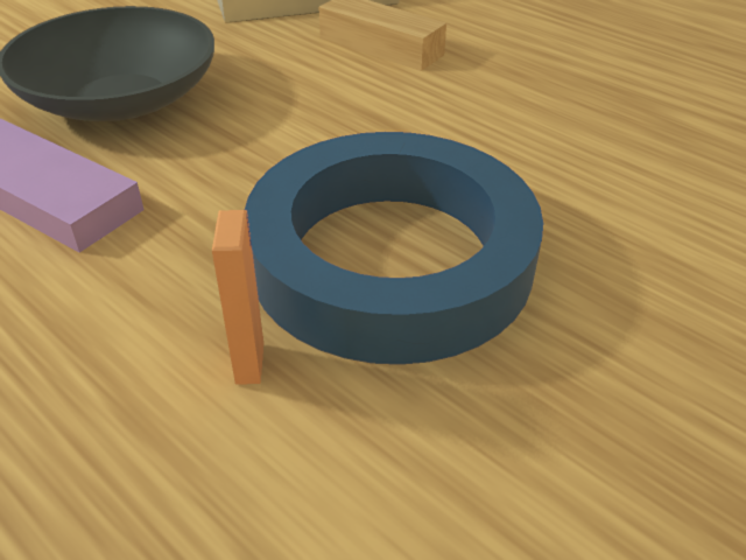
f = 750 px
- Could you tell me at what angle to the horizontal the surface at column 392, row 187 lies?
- 90°.
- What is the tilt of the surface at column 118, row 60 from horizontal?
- 31°.
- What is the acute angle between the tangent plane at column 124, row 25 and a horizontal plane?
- 57°.
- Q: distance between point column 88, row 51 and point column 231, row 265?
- 25.0 cm.
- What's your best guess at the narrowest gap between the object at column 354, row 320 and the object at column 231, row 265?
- 0.9 cm.
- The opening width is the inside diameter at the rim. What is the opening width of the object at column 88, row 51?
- 9.8 cm.
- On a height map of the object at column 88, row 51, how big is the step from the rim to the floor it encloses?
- 2.5 cm.
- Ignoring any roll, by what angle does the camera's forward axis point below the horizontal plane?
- 42°.
